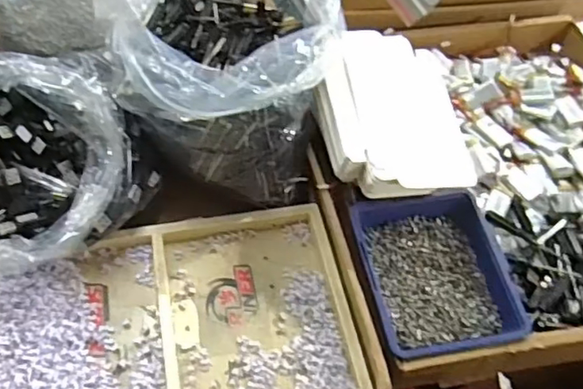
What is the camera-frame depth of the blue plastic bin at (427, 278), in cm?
52.2
